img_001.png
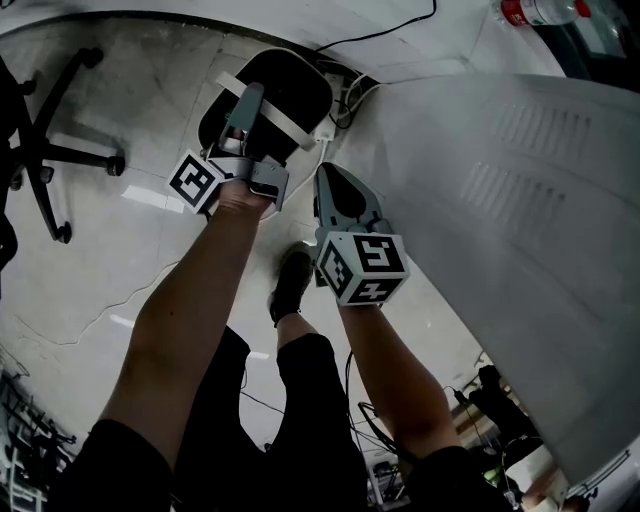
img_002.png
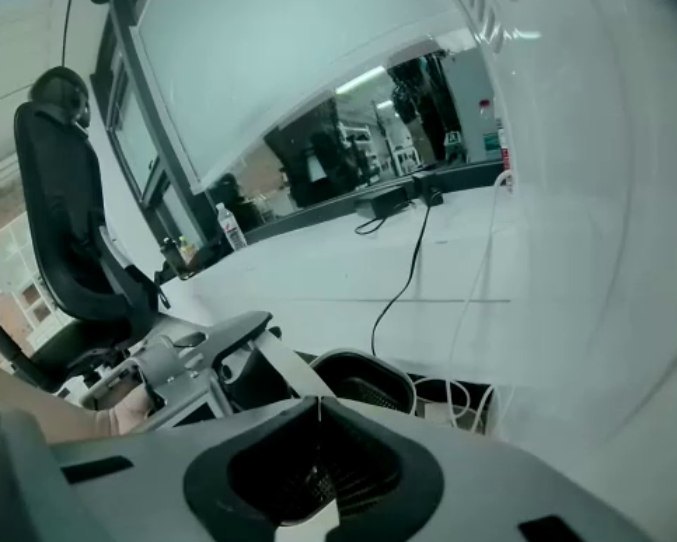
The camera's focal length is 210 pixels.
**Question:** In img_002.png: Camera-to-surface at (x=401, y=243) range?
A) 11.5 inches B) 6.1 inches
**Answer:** A)

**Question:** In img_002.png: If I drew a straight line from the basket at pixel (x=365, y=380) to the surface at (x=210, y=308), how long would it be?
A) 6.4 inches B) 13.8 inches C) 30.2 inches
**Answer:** C)

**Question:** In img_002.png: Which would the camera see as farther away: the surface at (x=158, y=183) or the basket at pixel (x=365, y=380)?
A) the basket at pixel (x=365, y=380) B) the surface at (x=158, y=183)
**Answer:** B)

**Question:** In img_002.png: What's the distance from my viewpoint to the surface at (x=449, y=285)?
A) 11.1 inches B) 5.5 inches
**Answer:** A)

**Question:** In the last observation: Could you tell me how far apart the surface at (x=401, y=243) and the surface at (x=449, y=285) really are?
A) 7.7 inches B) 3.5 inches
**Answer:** B)

